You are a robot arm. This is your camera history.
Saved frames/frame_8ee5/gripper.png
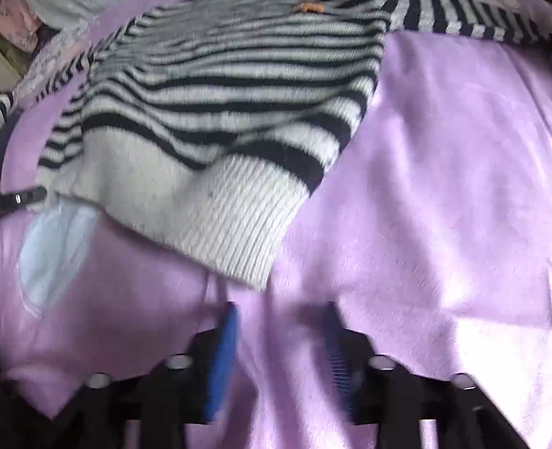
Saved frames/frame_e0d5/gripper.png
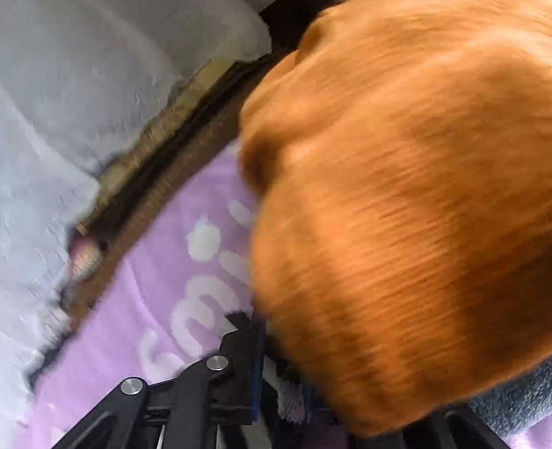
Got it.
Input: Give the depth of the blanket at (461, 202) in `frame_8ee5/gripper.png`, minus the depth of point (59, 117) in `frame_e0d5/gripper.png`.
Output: -209 mm
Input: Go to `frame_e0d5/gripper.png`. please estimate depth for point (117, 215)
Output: Roughly 445 mm
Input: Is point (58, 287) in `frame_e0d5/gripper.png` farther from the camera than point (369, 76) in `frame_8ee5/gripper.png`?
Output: Yes
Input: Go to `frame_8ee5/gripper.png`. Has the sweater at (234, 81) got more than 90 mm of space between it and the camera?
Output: Yes
